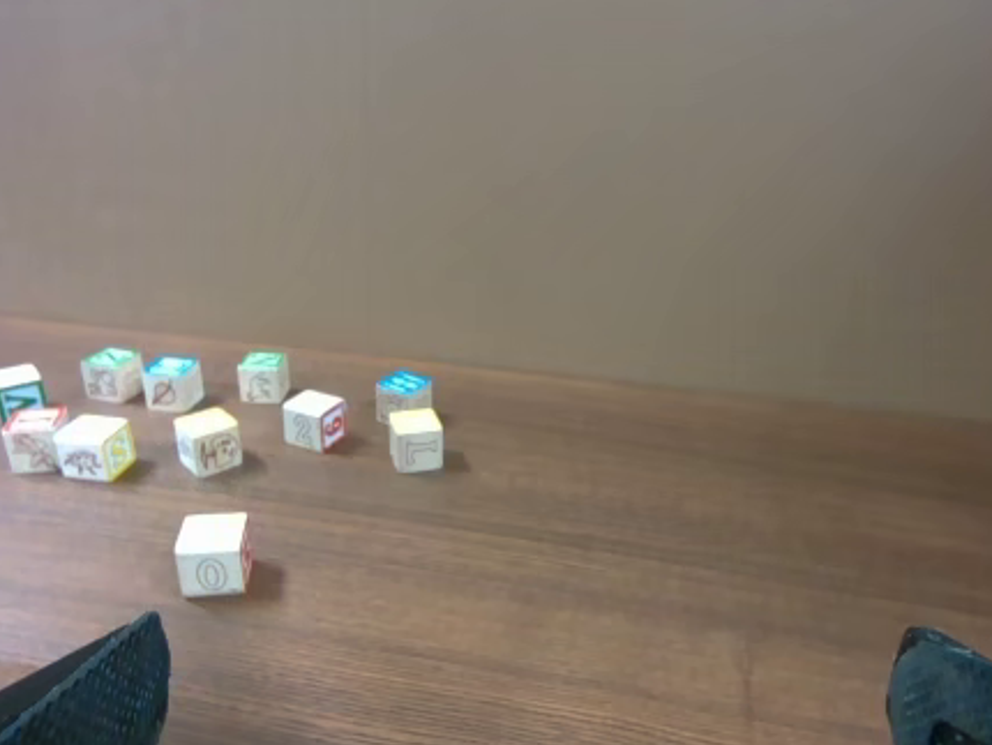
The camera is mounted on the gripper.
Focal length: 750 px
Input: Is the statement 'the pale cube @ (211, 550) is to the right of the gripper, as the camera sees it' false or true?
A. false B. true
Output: A. false
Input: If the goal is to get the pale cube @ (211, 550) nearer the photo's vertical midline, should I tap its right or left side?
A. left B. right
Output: A. left
